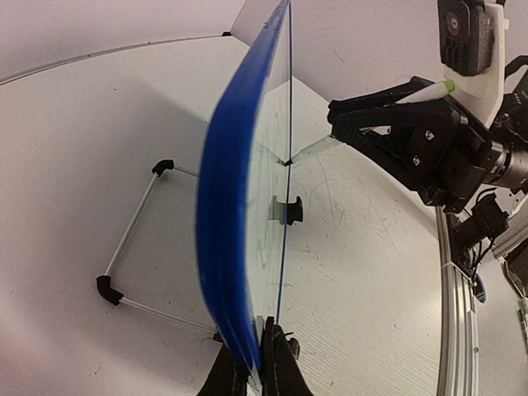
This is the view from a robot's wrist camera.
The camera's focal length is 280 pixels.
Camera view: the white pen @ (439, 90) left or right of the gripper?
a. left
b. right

b.

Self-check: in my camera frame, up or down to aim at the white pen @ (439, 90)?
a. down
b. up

b.

